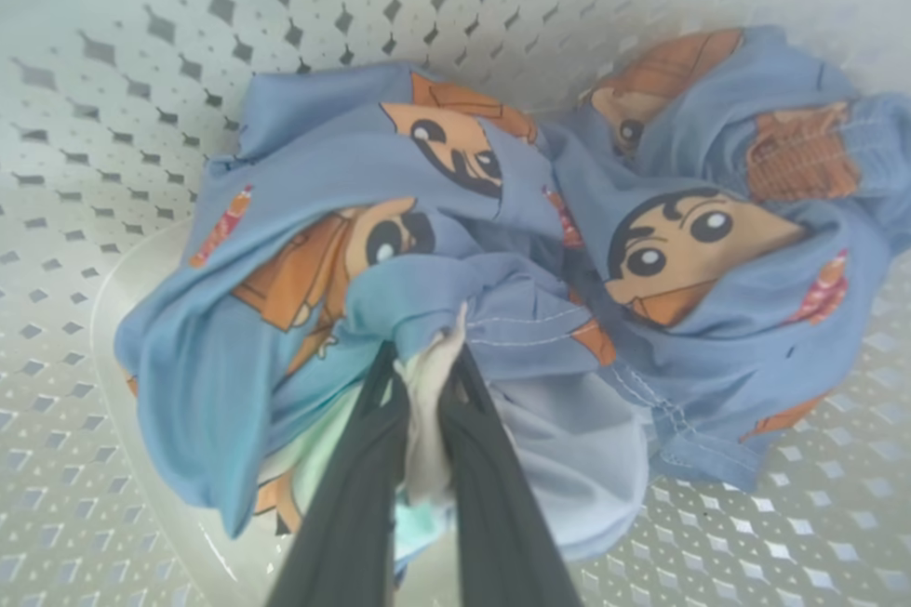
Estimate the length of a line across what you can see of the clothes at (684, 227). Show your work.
Physical size ≈ 10.5 cm
Edges: (550, 149), (863, 331)
Size in the image = √((863 − 550)² + (331 − 149)²) = 362 px
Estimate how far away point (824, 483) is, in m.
0.169
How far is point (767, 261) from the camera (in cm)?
11.0
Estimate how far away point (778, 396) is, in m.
0.133
